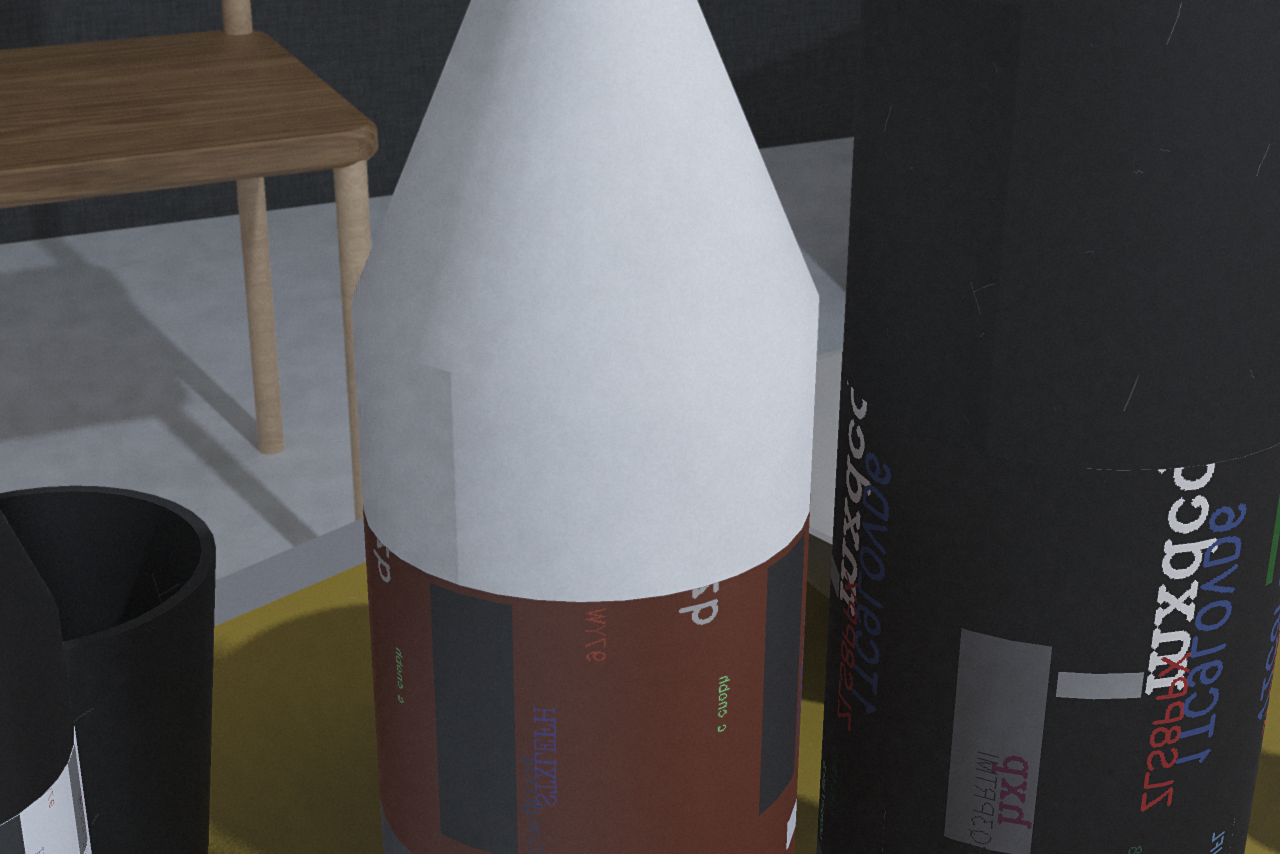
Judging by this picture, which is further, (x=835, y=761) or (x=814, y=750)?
(x=814, y=750)

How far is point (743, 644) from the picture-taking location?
31.5 centimetres

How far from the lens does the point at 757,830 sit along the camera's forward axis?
334 millimetres

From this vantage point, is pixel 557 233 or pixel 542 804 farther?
pixel 542 804

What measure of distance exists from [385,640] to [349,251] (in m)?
1.377

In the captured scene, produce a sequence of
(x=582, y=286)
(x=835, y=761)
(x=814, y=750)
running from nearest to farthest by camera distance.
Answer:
(x=582, y=286), (x=835, y=761), (x=814, y=750)

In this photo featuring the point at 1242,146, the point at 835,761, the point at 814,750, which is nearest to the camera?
the point at 1242,146

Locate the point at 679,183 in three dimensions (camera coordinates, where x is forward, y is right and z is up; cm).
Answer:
(28.9, 0.6, 3.6)

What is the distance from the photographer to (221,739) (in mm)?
534

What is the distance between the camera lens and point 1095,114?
308mm

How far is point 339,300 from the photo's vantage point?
2568mm

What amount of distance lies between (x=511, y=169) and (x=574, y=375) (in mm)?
32

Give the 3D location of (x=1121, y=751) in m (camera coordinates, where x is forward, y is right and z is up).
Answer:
(0.356, 0.087, -0.059)

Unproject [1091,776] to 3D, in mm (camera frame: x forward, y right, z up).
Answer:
(358, 82, -64)

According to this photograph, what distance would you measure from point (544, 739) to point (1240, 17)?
0.156 metres

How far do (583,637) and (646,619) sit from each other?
0.010 m

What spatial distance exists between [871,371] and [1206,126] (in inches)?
2.99

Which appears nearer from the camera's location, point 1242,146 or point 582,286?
point 582,286

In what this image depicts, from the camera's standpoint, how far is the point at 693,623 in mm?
307

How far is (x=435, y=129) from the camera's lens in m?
0.298

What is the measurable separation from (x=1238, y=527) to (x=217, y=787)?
28.5 cm

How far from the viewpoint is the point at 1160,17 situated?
30.1 centimetres

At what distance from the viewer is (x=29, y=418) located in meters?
2.219
